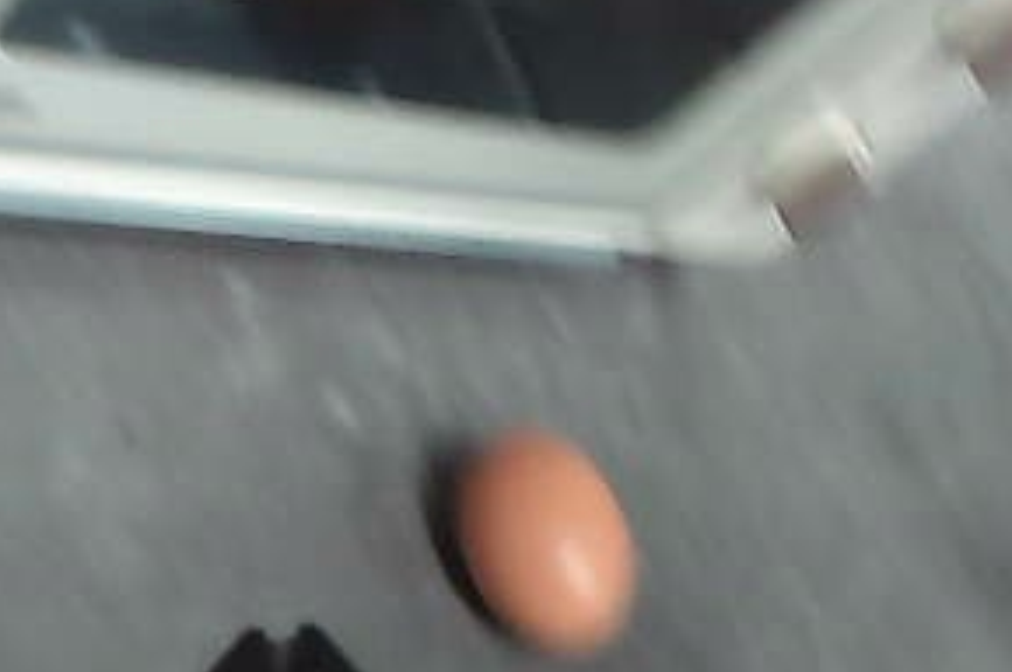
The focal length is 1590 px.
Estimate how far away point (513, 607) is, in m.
0.418
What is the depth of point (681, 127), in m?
0.475
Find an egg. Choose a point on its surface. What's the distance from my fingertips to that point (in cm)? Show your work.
Where the fingertips would meet: pixel (298, 670), depth ≈ 12.3 cm
Egg: pixel (544, 533), depth ≈ 41.9 cm
Forward = object depth - fingertip depth = 41.9 - 12.3 = 29.6 cm
Right of the fingertips ≈ 6.7 cm
Down from the fingertips ≈ 3.5 cm
Total distance = √(forward² + right² + down²) = √(29.6² + 6.7² + 3.5²) = 30.5 cm
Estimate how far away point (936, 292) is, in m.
0.688
